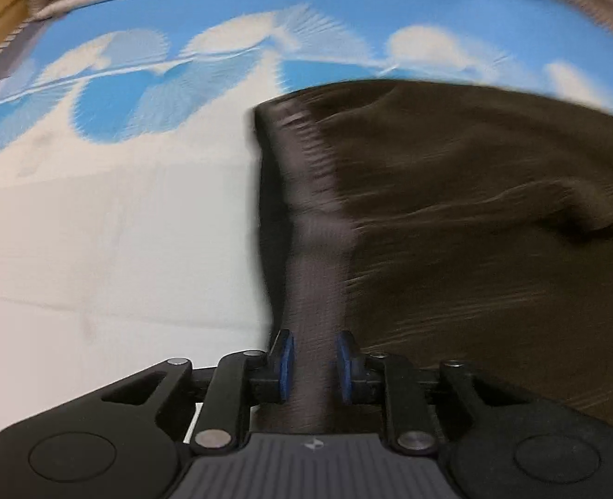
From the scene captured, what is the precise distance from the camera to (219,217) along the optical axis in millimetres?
295

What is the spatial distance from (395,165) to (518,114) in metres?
0.228

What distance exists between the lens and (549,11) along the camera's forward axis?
0.681 m

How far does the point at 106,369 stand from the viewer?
23.0cm

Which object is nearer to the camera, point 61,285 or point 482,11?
point 61,285

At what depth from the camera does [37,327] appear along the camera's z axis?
242mm

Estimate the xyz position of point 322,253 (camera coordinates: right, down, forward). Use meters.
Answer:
(0.010, 0.003, 0.222)

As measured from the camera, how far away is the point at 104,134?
35.0 centimetres

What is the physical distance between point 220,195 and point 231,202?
0.047 ft

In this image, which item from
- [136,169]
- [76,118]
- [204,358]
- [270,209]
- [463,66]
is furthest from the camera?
[463,66]

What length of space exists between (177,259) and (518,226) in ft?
0.960

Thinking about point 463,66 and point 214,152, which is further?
point 463,66

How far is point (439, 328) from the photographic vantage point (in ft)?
0.701

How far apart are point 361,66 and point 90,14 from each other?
2.217 feet

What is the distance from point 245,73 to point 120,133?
0.562ft

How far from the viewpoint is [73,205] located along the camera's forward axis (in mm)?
303

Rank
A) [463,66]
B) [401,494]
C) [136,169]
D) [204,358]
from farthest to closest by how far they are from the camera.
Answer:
[463,66] → [136,169] → [204,358] → [401,494]

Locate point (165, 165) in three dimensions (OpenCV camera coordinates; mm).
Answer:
(-142, -85, 323)

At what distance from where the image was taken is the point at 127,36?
47.4cm

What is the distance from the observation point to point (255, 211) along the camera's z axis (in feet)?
0.980

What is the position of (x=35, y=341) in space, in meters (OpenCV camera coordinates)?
(-0.248, 0.082, 0.235)

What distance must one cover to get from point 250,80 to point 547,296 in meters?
0.400
